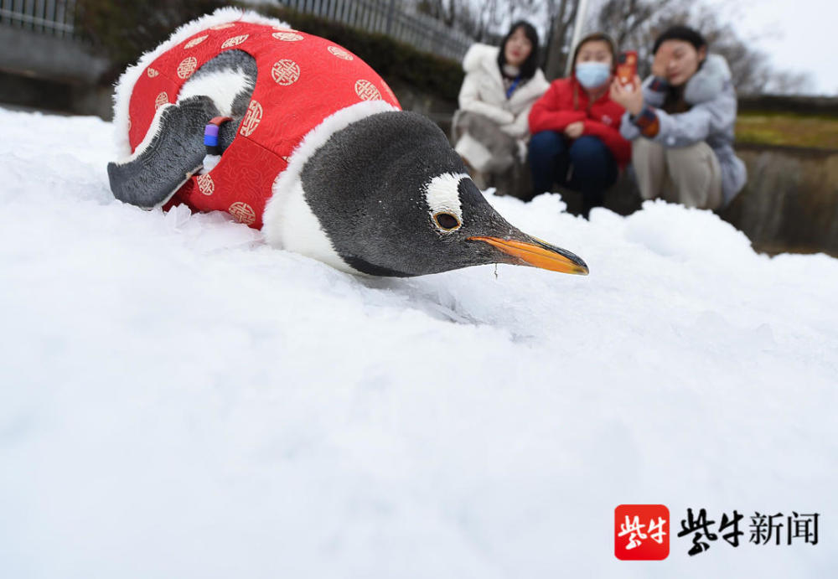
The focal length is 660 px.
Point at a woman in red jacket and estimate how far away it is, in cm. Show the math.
Location: (580, 126)
Opposite edges: (583, 214), (595, 33)
Size in pixels = √((595 − 583)² + (214 − 33)²) = 181 px
Physical size ≈ 96.4 cm
Distance from the camera = focal length × physical size ÷ size in pixels = 660 × 96.4 ÷ 181 = 351.5 cm
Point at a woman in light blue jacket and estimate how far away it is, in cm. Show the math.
Location: (683, 123)
Opposite edges: (671, 28), (693, 205)
Size in pixels = √((693 − 671)² + (205 − 28)²) = 178 px
Physical size ≈ 87.8 cm
Distance from the camera = focal length × physical size ÷ size in pixels = 660 × 87.8 ÷ 178 = 325.6 cm
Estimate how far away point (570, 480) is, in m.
1.040
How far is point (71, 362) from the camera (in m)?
1.061
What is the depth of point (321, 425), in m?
1.054
